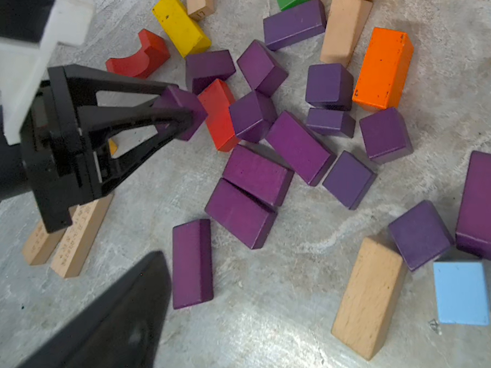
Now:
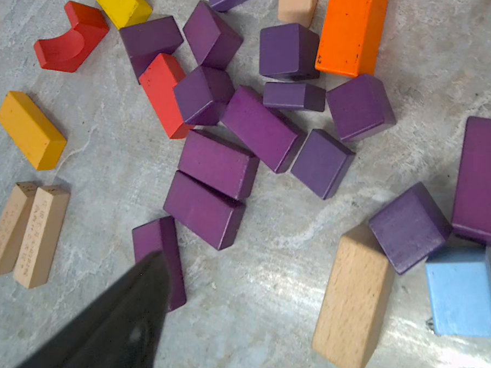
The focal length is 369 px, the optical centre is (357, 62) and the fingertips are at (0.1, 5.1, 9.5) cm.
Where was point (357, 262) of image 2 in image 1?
[376, 259]
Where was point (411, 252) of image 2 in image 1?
[422, 252]
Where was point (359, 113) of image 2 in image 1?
[387, 137]
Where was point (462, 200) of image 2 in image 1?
[465, 216]
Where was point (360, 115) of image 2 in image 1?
[387, 139]
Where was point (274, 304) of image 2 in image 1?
[296, 302]
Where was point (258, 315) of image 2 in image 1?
[279, 312]
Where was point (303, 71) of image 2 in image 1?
[340, 102]
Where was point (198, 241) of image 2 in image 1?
[231, 243]
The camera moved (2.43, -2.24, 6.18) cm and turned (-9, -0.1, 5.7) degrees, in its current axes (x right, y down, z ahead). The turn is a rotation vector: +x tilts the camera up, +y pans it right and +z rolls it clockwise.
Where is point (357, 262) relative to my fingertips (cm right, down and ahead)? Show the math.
Same point in image 1: (376, 259)
Lens distortion: small
With the camera's turn undone = (376, 259) rotated by (9, 0.1, -5.7) degrees = (391, 187)
Shift in y = 187 - 262 = -75 px
Pixels from centre = 187 - 62 = 125 px
Depth = (focal length · move down - pixels from centre · move ahead) / shift = (369 · (-2.24) - 125 · 6.18) / (-75) = (-826.56 - 772.5) / (-75) = -1599.06 / (-75) = 21.3 cm
Right of the camera ≈ 0.0 cm
Down from the camera ≈ 10.8 cm
Offset = (right, down, depth) - fingertips = (0.0, 10.8, 21.3) - (0.1, 5.1, 9.5) = (-0.1, 5.7, 11.8) cm
Would the fingertips close on that exact spot? no
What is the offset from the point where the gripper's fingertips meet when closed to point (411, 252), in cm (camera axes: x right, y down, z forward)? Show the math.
Same point in image 1: (422, 252)
Lens distortion: small
With the camera's turn undone = (422, 252) rotated by (9, 0.1, -5.7) degrees = (433, 177)
Shift in y = 177 - 252 = -75 px
Pixels from centre = 177 - 62 = 115 px
Depth = (focal length · move down - pixels from centre · move ahead) / shift = (369 · (-2.24) - 115 · 6.18) / (-75) = (-826.56 - 710.7) / (-75) = -1537.26 / (-75) = 20.5 cm
Right of the camera ≈ 3.0 cm
Down from the camera ≈ 9.9 cm
Offset = (right, down, depth) - fingertips = (3.0, 9.9, 20.5) - (0.1, 5.1, 9.5) = (2.9, 4.8, 11.0) cm
Would the fingertips close on that exact spot? no
